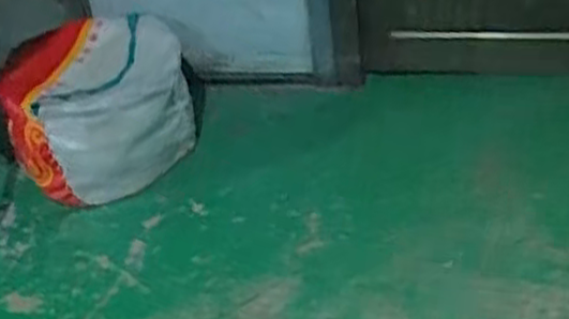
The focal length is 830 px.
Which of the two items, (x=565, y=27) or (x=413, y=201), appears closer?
(x=413, y=201)

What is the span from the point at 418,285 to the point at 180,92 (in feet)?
1.91

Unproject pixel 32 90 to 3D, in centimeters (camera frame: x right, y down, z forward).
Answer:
(-40.7, -11.2, 135.1)

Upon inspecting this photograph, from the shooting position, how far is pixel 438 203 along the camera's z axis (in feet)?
4.08

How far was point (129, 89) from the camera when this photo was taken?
4.387 ft

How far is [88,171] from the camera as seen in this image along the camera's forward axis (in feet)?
4.35

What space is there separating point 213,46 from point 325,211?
1.703ft

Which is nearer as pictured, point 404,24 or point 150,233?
point 150,233

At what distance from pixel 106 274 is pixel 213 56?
1.808 feet

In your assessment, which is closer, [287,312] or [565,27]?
[287,312]

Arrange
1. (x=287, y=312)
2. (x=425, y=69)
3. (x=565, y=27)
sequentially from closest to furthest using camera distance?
(x=287, y=312)
(x=565, y=27)
(x=425, y=69)

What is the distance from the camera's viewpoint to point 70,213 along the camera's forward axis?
1335mm

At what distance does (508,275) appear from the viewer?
109.2 centimetres

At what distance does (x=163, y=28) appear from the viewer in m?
1.55

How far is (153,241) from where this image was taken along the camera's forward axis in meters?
1.25

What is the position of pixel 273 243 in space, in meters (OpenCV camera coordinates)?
(-0.016, 0.124, 1.223)

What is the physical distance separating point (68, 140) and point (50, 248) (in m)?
0.17

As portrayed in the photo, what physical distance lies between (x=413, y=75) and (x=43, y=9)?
714 millimetres

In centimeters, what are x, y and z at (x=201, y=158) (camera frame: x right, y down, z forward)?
(-14.1, -0.1, 142.8)

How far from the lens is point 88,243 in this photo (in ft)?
4.18

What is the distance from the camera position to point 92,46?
147.3cm

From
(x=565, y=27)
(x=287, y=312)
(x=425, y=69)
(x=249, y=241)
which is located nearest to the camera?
(x=287, y=312)

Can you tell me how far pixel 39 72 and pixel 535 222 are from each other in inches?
32.20
